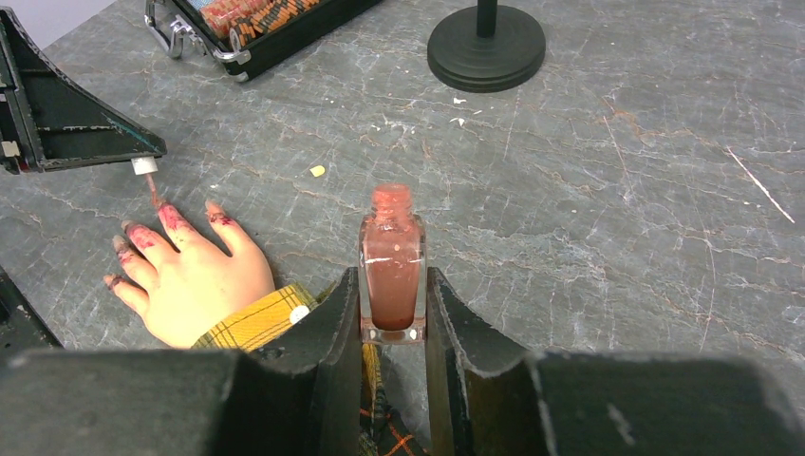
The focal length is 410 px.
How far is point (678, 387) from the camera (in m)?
0.033
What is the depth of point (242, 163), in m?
0.366
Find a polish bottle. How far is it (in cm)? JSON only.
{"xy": [392, 277], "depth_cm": 11.9}
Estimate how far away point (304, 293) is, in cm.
25.8
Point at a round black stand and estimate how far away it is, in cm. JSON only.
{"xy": [487, 38], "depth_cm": 37.4}
